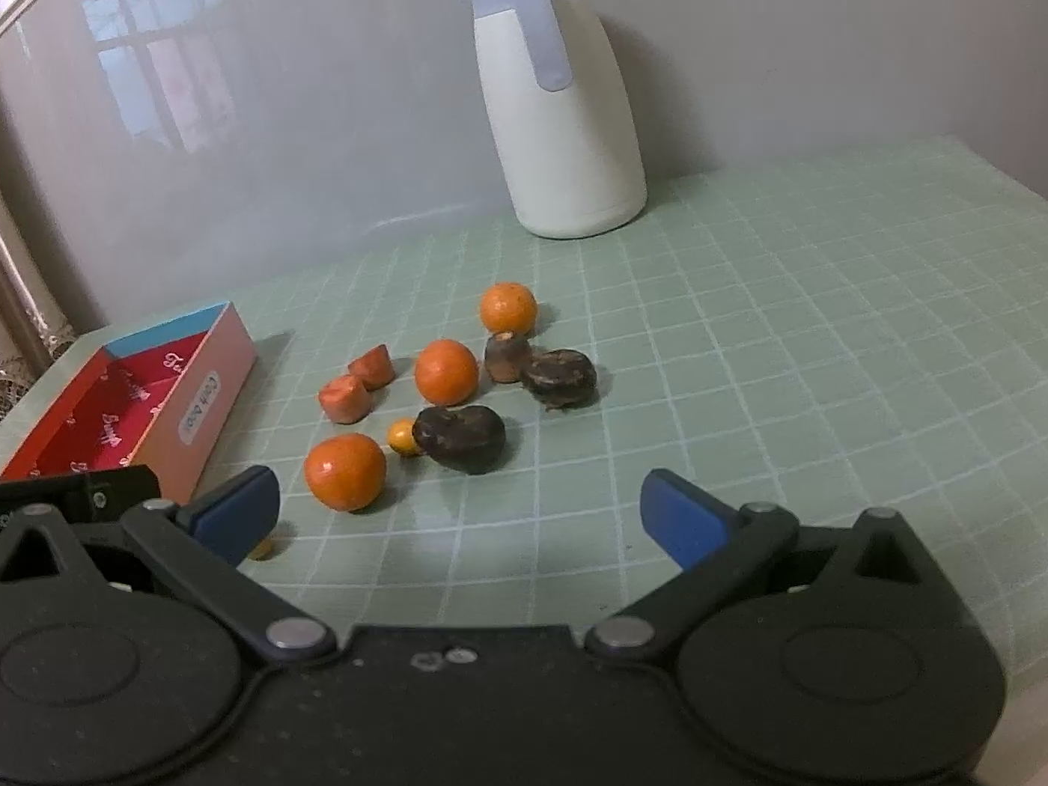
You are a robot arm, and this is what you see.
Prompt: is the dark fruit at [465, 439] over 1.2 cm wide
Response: yes

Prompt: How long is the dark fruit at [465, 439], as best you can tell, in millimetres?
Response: 45 mm

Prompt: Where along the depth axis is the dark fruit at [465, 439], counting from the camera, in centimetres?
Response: 26.5 cm

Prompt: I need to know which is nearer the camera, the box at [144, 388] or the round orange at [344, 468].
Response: the round orange

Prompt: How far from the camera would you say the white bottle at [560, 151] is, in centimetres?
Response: 43.3 cm

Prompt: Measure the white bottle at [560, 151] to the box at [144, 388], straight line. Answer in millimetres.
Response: 444 mm

